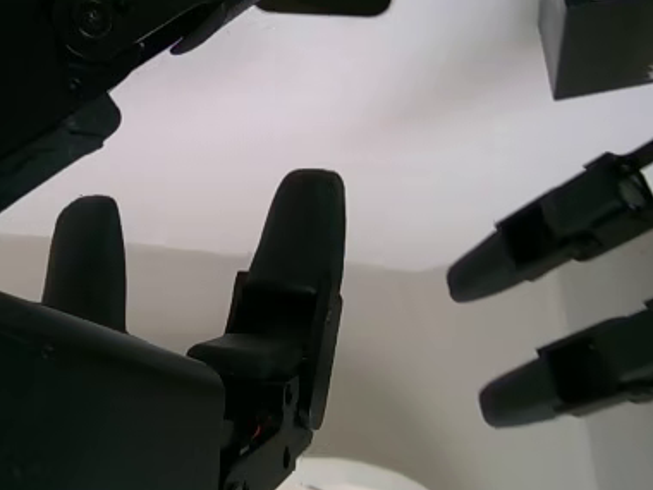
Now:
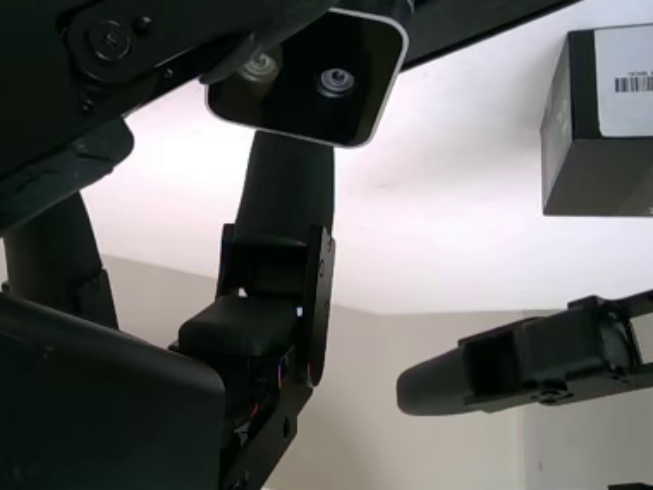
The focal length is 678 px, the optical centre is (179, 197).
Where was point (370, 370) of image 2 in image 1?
[415, 327]
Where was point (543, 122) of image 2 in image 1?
[540, 15]
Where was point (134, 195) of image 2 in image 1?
[171, 172]
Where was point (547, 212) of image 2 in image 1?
[557, 96]
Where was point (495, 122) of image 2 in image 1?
[496, 28]
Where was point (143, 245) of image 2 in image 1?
[181, 231]
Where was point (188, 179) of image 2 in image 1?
[221, 144]
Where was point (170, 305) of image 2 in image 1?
[214, 288]
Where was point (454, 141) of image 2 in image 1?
[462, 55]
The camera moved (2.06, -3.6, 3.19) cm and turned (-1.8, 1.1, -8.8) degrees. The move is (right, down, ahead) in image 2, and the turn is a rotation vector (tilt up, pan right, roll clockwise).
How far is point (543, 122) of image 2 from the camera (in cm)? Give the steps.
Match in image 1: (540, 15)
Lens distortion: small
With the camera's turn undone = (540, 15) rotated by (1.8, -1.1, 8.8) degrees = (551, 51)
Parallax in y = 51 − 122 = -71 px
Pixels from centre = 51 − 197 = -146 px
Depth = (focal length × move down − pixels from centre × move ahead) / parallax = (678 × (-3.6) − (-146) × 3.19) / (-71) = (-2440.8 − (-465.74)) / (-71) = -1975.06 / (-71) = 27.8 cm
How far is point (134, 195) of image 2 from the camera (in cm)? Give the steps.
Match in image 1: (171, 172)
Lens distortion: small
With the camera's turn undone = (171, 172) rotated by (1.8, -1.1, 8.8) degrees = (164, 149)
Parallax in y = 149 − 195 = -46 px
Pixels from centre = 149 − 197 = -48 px
Depth = (focal length × move down − pixels from centre × move ahead) / parallax = (678 × (-3.6) − (-48) × 3.19) / (-46) = (-2440.8 − (-153.12)) / (-46) = -2287.68 / (-46) = 49.7 cm
